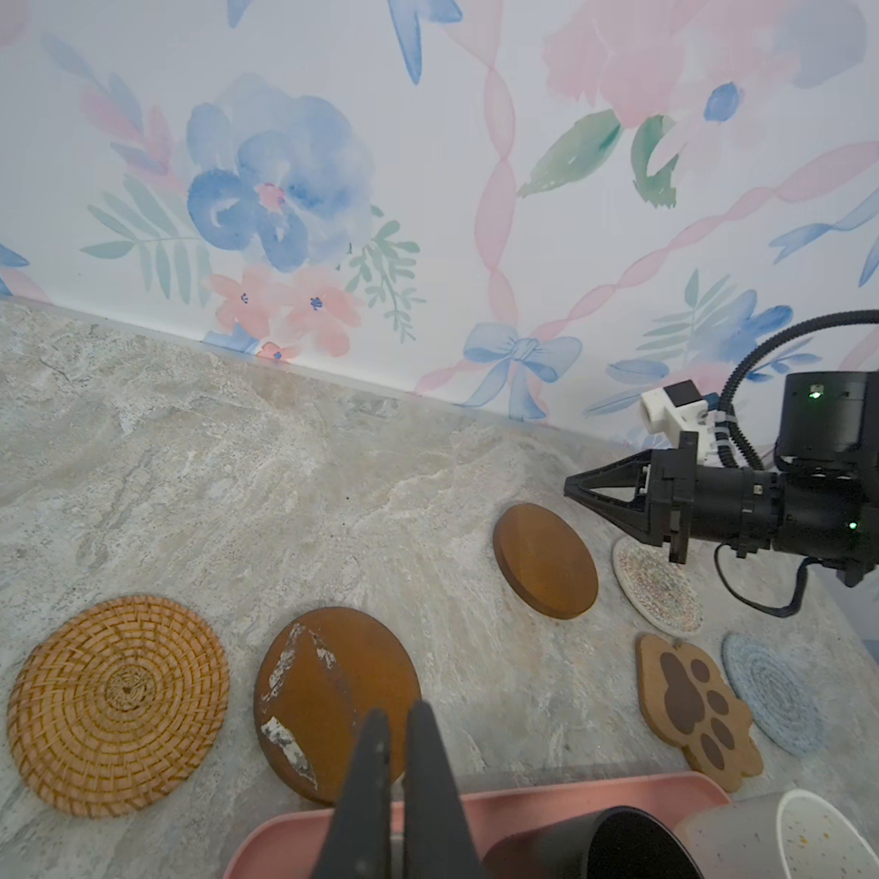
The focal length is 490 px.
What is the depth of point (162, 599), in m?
0.31
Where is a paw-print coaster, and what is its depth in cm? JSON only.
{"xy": [696, 716], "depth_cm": 42.3}
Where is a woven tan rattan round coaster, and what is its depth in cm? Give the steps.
Position in the image: (119, 694)
Opposite edges: (57, 630), (180, 782)
Span in pixels = √((180 - 57)² + (782 - 630)²) = 196 px
Actual span ≈ 10.4 cm
Depth = focal length × actual span / span in pixels = 490 × 10.4 / 196 = 26.0 cm
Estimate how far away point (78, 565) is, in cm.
30.8
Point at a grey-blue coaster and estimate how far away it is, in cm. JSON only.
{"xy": [764, 682], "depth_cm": 48.6}
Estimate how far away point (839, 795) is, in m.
0.45
